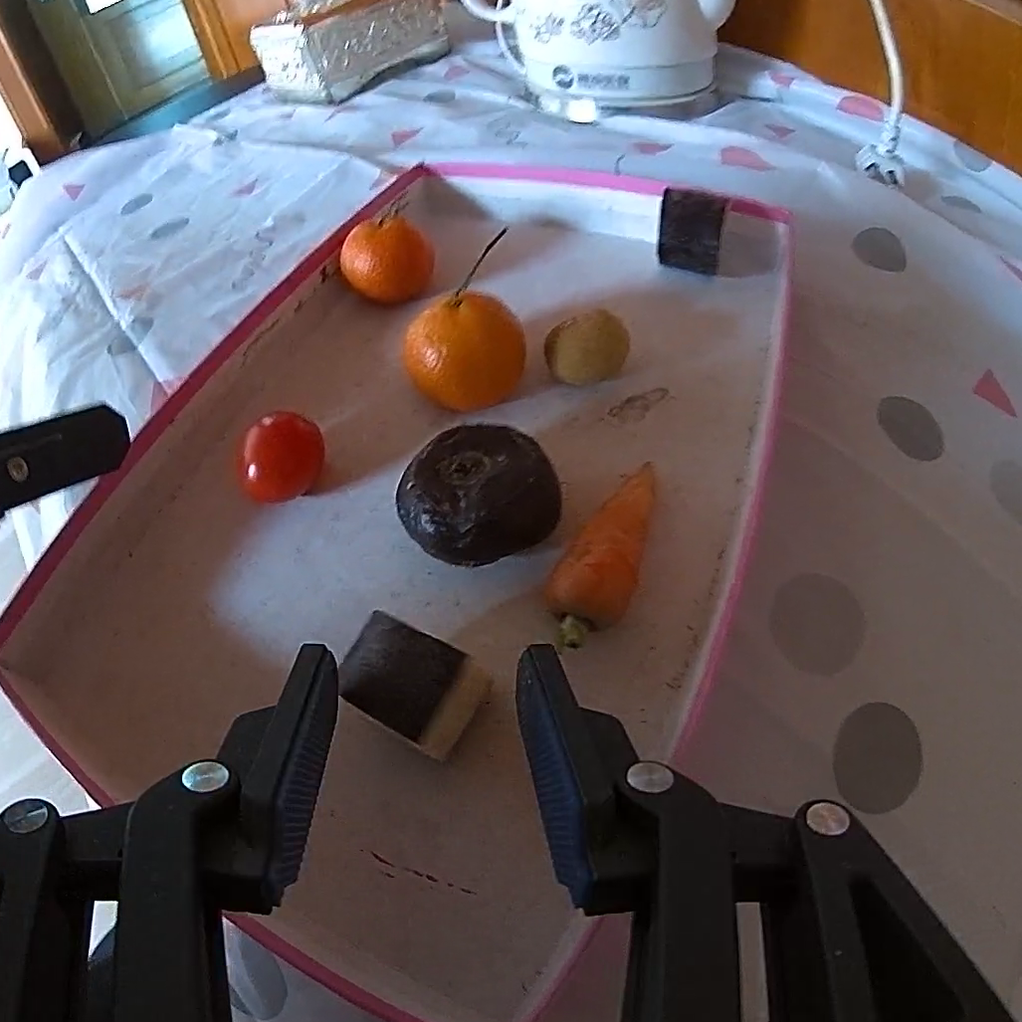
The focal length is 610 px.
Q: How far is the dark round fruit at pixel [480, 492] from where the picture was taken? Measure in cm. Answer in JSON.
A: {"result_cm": 15.9}
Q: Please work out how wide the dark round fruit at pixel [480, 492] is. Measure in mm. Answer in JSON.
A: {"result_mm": 43}
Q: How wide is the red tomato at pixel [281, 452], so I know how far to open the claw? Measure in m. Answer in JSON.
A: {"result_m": 0.027}
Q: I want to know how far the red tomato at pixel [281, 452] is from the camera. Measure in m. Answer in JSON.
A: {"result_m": 0.186}
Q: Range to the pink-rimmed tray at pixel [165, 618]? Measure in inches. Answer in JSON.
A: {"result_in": 7.2}
